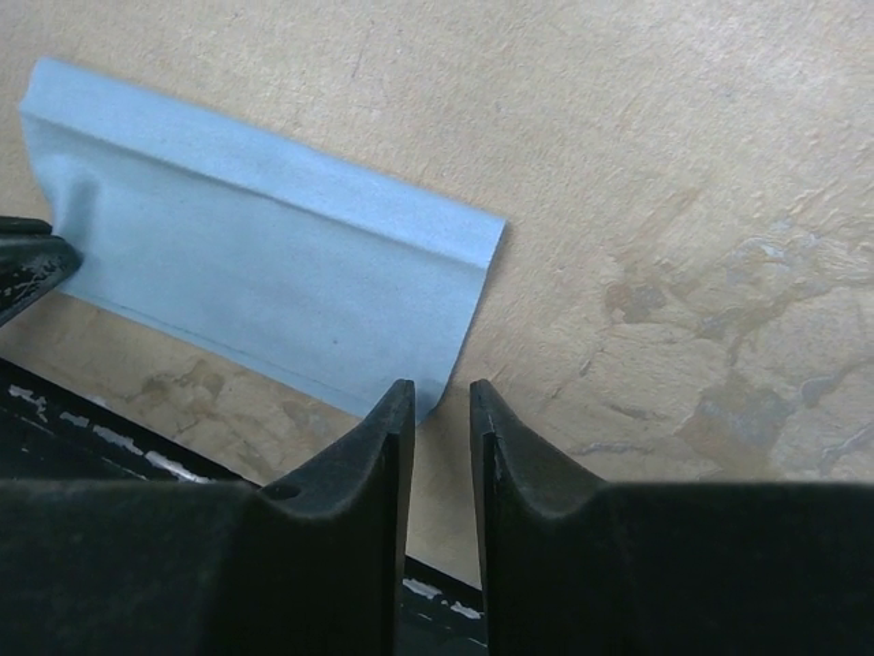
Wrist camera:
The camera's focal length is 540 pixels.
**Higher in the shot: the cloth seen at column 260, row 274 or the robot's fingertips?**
the cloth seen at column 260, row 274

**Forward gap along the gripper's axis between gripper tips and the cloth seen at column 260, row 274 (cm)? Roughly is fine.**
3

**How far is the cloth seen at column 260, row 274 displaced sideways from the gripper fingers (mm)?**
54 to the left

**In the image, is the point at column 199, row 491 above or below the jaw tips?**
below

